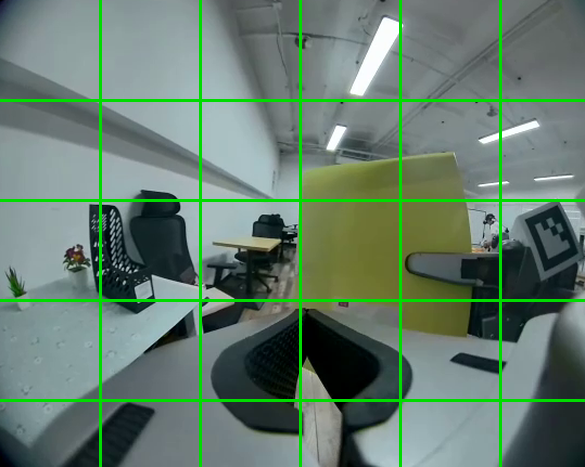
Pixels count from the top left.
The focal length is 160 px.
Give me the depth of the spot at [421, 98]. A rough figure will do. roughly 6ft
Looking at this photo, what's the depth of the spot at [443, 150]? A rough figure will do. roughly 11ft
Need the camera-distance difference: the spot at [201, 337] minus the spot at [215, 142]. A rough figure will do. roughly -4ft
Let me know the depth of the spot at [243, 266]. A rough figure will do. roughly 8ft
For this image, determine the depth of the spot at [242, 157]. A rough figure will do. roughly 7ft
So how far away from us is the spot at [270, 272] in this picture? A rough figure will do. roughly 9ft
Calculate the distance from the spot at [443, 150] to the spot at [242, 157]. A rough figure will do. roughly 18ft
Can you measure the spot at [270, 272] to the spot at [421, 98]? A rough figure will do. roughly 14ft
